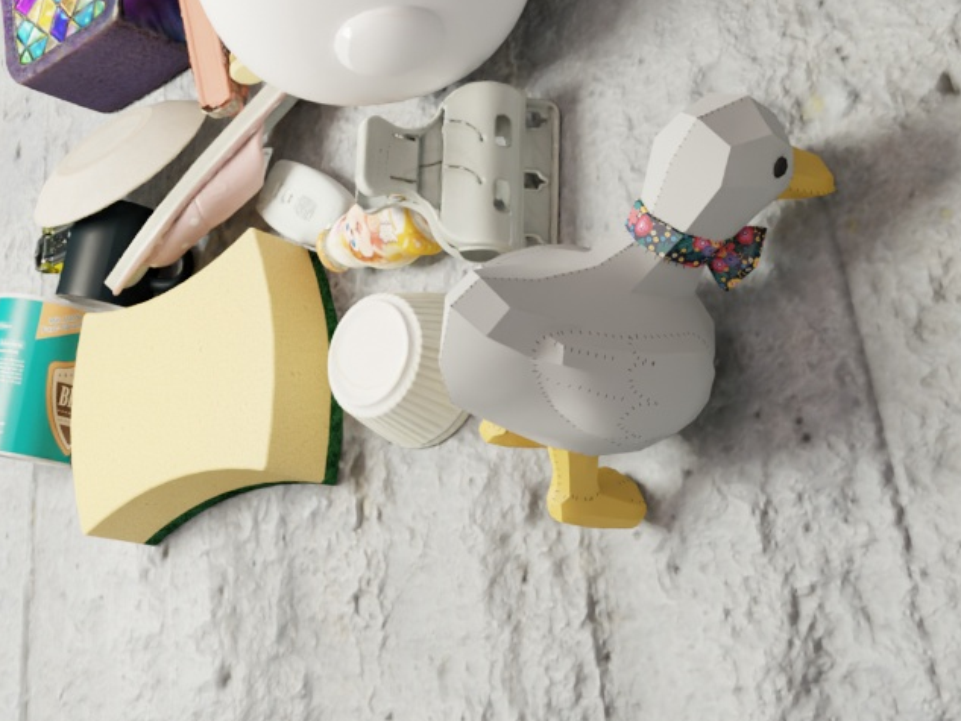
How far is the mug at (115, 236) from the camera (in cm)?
126.1
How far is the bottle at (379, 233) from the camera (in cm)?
104.4
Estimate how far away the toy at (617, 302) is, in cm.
81.2
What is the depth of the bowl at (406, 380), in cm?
99.6
